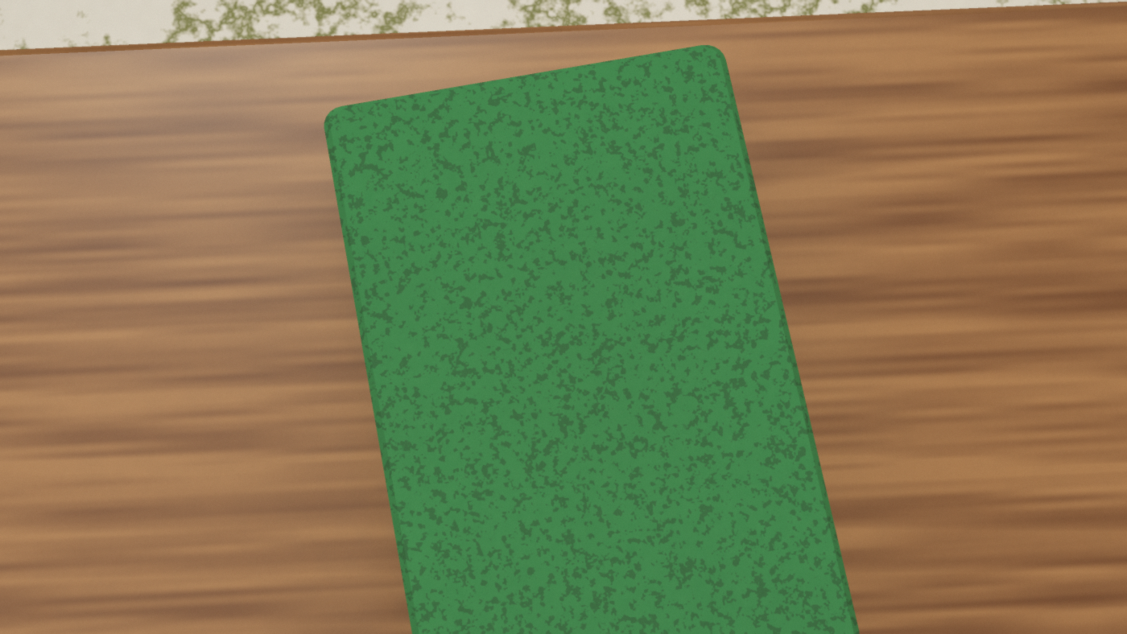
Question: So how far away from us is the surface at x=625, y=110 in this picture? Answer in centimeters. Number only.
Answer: 34.1

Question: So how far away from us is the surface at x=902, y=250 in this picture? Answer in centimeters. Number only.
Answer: 36.1

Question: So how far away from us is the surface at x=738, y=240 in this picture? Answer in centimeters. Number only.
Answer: 33.5

